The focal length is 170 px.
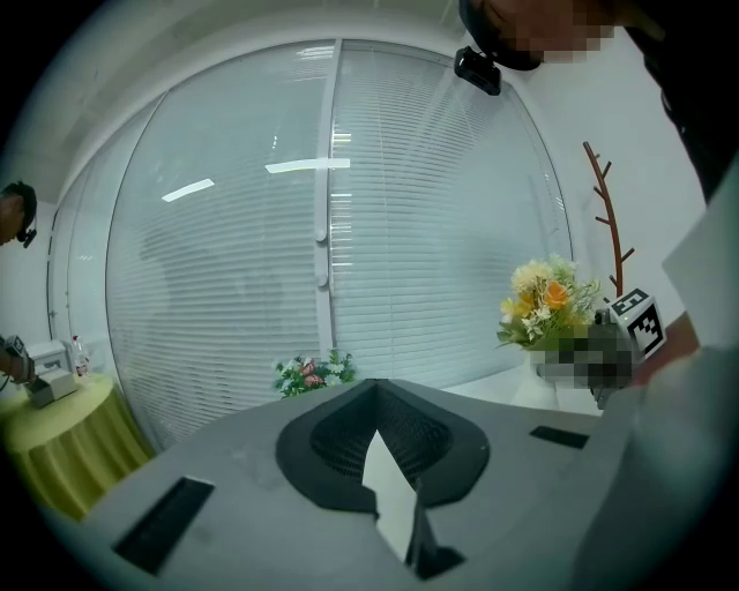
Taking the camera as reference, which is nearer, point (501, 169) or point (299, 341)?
point (299, 341)

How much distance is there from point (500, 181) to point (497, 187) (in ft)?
0.121

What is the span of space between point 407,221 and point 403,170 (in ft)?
0.494

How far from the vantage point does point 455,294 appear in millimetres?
441

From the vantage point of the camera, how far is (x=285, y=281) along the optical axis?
0.387 metres

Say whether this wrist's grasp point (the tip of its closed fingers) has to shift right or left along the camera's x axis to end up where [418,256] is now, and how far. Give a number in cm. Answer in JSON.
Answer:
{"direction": "right", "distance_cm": 11.4}

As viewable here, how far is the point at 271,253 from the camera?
1.244 ft

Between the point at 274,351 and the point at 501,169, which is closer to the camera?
the point at 274,351

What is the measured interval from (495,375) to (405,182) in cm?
64.7

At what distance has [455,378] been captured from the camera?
1.494 ft

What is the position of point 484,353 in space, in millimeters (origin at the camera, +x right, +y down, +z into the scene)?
(350, 182, 463)

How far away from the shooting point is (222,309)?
0.367 meters

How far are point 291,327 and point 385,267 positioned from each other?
26.8cm

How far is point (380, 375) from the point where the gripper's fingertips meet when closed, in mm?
356

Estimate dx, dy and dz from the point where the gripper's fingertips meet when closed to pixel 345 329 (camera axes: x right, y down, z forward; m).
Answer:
(-0.066, 0.031, 0.303)

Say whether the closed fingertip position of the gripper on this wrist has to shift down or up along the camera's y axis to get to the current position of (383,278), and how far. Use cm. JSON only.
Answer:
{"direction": "up", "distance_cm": 9.2}

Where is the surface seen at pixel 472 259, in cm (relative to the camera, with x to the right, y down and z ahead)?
(28.8, -9.9, 44.2)

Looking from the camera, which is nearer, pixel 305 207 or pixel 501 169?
pixel 305 207

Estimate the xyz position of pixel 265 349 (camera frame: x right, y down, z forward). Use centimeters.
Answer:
(-26.2, 13.7, 38.7)

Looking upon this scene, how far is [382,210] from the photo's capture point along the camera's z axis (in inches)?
16.09

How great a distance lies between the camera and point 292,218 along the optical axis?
0.381 meters

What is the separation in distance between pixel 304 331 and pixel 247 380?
0.221 m

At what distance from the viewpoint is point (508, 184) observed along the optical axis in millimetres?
448

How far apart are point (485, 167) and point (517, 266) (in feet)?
1.118

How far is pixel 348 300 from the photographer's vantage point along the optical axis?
0.411m
